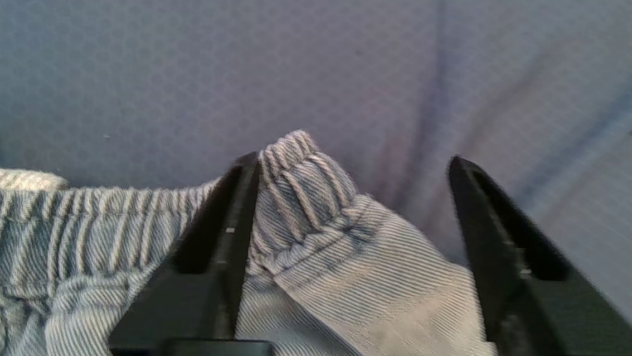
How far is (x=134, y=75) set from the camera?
13.5cm

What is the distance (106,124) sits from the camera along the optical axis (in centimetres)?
13.5

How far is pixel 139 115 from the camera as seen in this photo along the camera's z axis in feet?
0.447

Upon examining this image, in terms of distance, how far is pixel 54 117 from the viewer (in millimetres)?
134

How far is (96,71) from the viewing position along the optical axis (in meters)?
0.134

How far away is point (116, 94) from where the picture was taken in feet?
0.442

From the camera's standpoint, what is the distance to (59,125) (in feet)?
0.440
